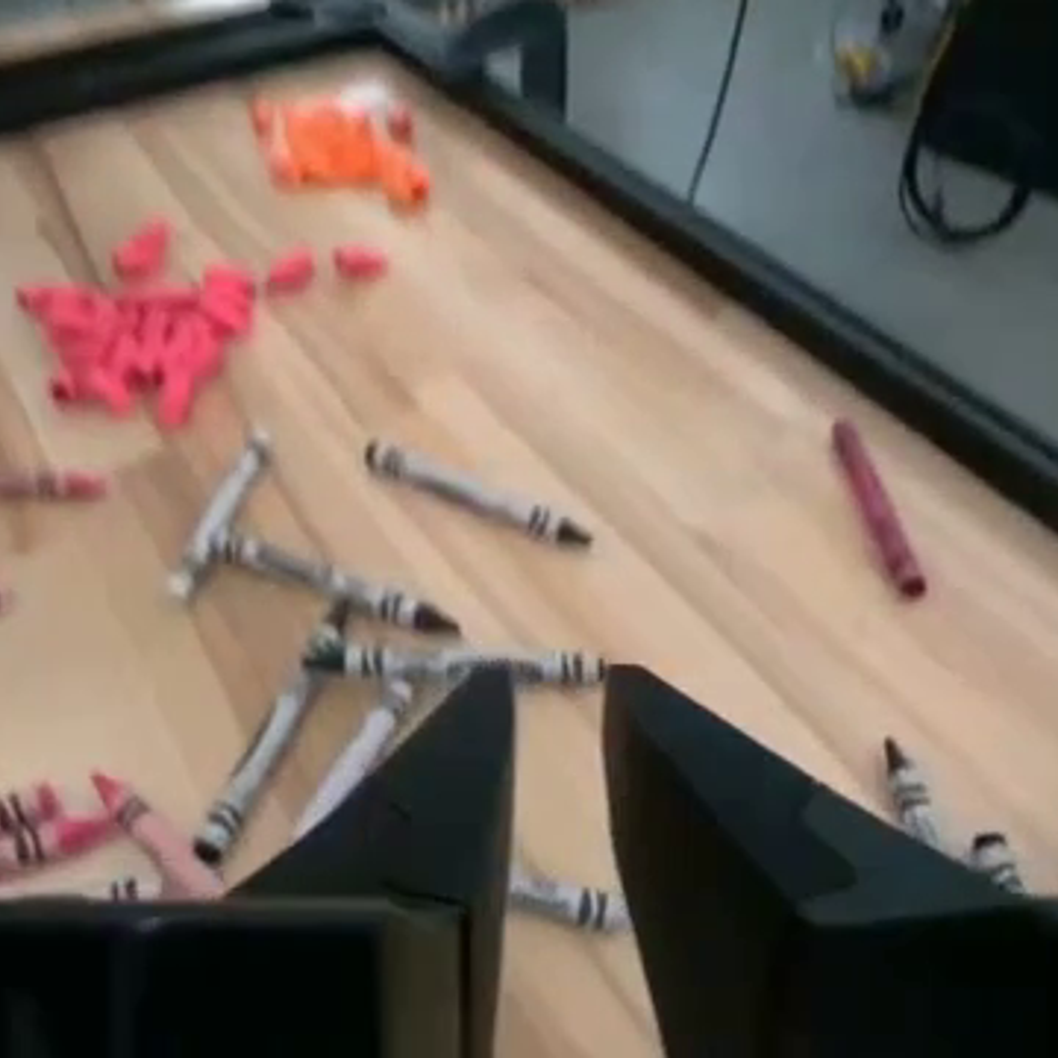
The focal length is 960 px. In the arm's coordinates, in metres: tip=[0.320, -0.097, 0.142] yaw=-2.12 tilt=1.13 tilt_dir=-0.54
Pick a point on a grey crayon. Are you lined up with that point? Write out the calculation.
Grey crayon: pixel (395, 465)
Going straight down, the gripper lands: below the image
Offset right in the image ≈ -0.044 m
Offset up in the image ≈ 0.203 m
Image right, in the arm's axes = (cos(yaw), sin(yaw)) = (cos(-2.12), sin(-2.12)) = (-0.522, -0.853)
Image up, in the arm's axes = (-sin(yaw), cos(yaw)) = (0.853, -0.522)
Move = offset right · image right + offset up · image up = -0.044 · (-0.522, -0.853) + 0.203 · (0.853, -0.522) = (0.196, -0.068) m
Goal = tip + move = (0.320, -0.097) + (0.196, -0.068) = (0.516, -0.165) m
Length of the move = √(0.196² + (-0.068)²) = 0.207 m
Lined up (within 0.02 m)? 0.207 ≥ 0.02, so no
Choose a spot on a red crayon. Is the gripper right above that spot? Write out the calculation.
Red crayon: pixel (850, 451)
Going straight down, the gripper lands: below the image
Offset right in the image ≈ 0.126 m
Offset up in the image ≈ 0.210 m
Image right, in the arm's axes = (cos(yaw), sin(yaw)) = (cos(-2.12), sin(-2.12)) = (-0.522, -0.853)
Image up, in the arm's axes = (-sin(yaw), cos(yaw)) = (0.853, -0.522)
Move = offset right · image right + offset up · image up = 0.126 · (-0.522, -0.853) + 0.210 · (0.853, -0.522) = (0.113, -0.217) m
Goal = tip + move = (0.320, -0.097) + (0.113, -0.217) = (0.433, -0.314) m
Length of the move = √(0.113² + (-0.217)²) = 0.245 m
Lined up (within 0.02 m)? 0.245 ≥ 0.02, so no
